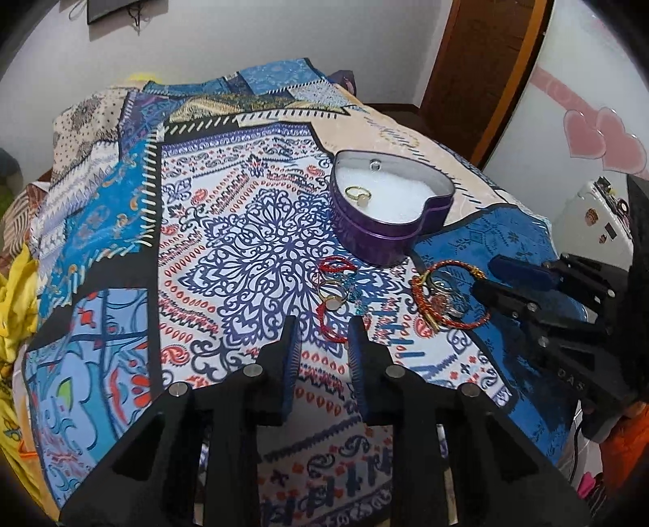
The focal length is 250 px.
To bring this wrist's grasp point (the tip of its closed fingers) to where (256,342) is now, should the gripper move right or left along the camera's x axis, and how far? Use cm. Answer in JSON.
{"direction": "left", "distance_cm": 3.3}

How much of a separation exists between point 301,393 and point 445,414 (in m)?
0.062

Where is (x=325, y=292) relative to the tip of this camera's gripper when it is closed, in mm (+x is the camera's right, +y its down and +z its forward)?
(0, -16, 17)

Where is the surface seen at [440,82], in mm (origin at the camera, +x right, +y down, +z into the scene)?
(924, -1442, 1461)

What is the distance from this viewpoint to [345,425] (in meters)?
0.094

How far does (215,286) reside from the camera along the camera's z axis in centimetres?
13.7

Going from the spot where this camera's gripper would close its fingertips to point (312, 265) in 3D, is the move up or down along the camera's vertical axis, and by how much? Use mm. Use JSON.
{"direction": "up", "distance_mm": 32}

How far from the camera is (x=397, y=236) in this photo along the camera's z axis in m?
0.143

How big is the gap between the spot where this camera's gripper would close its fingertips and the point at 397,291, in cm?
5.3

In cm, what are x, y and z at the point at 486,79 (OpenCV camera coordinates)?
(111.5, -126.4, 110.0)

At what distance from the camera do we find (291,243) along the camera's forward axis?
0.166 metres

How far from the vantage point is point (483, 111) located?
126.8 centimetres

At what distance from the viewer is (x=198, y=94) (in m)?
0.498

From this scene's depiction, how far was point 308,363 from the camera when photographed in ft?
0.370

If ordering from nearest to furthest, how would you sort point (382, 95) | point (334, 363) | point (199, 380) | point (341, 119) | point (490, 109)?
point (199, 380) < point (334, 363) < point (341, 119) < point (490, 109) < point (382, 95)

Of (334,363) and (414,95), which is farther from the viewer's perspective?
(414,95)

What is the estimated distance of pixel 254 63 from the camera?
1.009m

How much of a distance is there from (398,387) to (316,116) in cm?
30.2

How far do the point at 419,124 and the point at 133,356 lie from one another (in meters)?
2.190

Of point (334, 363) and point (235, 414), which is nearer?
point (235, 414)

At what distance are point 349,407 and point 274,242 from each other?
0.113 meters

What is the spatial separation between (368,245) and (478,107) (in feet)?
6.271

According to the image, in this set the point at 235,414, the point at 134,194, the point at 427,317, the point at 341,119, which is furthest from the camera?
the point at 341,119

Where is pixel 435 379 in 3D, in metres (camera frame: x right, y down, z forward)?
(0.059, 0.064, 0.115)

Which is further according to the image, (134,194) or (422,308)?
(134,194)

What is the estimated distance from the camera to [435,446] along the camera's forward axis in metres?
0.045

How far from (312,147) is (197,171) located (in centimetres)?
12.2
